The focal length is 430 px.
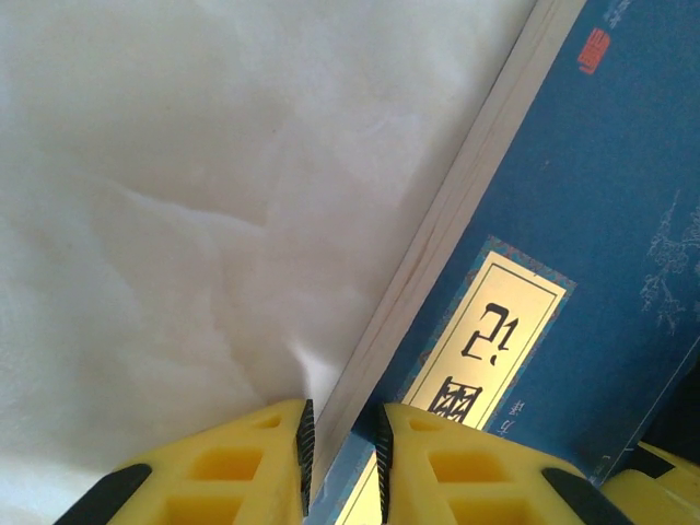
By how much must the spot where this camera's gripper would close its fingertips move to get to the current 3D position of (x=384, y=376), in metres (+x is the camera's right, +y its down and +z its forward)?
(0.008, -0.010, 0.001)

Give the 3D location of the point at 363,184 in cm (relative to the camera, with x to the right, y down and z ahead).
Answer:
(0.4, -1.6, 8.4)

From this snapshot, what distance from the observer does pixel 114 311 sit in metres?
0.07

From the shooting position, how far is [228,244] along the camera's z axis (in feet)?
0.25

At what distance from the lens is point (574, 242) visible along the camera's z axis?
10.3 centimetres

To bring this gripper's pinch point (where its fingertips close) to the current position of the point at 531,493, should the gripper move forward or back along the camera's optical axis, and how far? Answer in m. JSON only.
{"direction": "back", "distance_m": 0.036}

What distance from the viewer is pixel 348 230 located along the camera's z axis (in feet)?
0.28

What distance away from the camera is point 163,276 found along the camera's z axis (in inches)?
2.92

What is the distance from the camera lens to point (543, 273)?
0.10 metres

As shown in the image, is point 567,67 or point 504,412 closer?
point 567,67

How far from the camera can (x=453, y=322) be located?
97 millimetres

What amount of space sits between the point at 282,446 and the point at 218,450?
1.1cm

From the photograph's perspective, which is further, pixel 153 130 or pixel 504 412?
pixel 504 412

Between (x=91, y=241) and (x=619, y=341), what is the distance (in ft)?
0.45

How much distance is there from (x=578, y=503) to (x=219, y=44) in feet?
0.27

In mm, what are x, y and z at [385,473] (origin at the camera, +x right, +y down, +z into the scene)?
(9, 43, 88)

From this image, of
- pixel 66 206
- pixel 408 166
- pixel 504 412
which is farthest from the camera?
pixel 504 412

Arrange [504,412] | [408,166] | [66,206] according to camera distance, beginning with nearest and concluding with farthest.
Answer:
[66,206] < [408,166] < [504,412]

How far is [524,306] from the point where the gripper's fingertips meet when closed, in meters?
0.05

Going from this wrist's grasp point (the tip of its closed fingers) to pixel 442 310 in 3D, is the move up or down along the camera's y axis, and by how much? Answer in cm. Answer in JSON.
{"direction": "up", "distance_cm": 2.5}

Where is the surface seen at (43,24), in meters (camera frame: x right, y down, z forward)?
(-0.039, -0.032, 0.056)

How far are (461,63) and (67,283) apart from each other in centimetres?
8.0

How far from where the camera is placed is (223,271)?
78 mm

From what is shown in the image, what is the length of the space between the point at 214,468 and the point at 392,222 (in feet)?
0.18

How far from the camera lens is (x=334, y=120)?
0.252 ft

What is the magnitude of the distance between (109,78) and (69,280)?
0.104 feet

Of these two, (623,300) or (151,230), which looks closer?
(151,230)
